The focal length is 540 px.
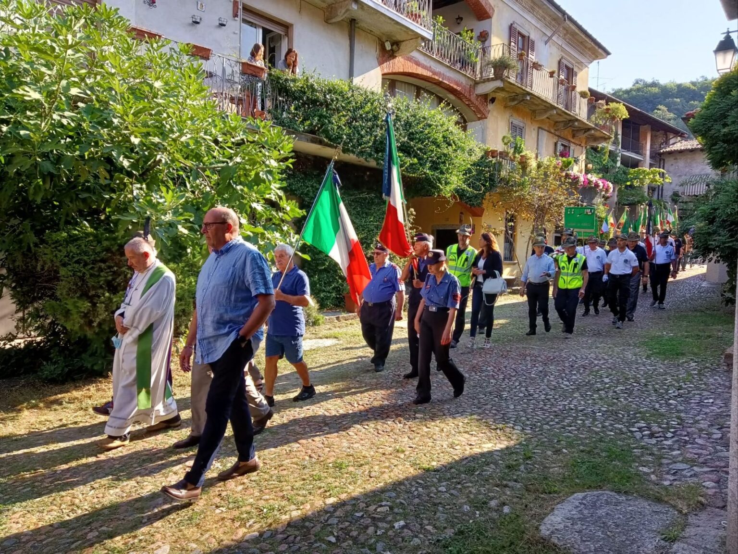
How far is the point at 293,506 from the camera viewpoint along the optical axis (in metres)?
3.65

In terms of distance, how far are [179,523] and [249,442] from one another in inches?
29.5

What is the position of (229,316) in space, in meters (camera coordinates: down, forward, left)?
(0.27, 3.70, 0.95)

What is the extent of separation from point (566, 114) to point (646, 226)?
6969 mm

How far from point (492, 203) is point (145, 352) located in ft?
54.8

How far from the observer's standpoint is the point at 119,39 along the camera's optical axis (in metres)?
5.90

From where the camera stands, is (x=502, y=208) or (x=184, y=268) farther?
(x=502, y=208)

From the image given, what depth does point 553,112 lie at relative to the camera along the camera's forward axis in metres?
22.4

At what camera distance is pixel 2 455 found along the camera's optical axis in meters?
4.72

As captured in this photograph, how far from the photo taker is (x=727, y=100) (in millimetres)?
11406

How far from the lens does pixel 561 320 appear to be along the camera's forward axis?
1095 cm

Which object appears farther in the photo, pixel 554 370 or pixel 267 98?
pixel 267 98

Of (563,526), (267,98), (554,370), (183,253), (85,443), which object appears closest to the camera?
(563,526)

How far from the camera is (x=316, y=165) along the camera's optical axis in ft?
44.7

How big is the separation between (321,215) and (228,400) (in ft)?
8.76

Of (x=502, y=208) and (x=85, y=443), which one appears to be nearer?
(x=85, y=443)

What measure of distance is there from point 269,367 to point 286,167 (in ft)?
9.31

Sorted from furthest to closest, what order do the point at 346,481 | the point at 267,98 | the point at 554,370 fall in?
1. the point at 267,98
2. the point at 554,370
3. the point at 346,481

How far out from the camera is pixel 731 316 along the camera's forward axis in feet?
40.4

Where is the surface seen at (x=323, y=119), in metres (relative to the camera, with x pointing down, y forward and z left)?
(-3.58, 12.21, 1.04)

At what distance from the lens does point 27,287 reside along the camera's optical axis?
22.0 feet

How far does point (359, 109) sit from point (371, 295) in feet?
23.2

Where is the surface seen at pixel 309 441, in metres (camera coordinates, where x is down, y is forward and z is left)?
(1.48, 4.84, 0.53)
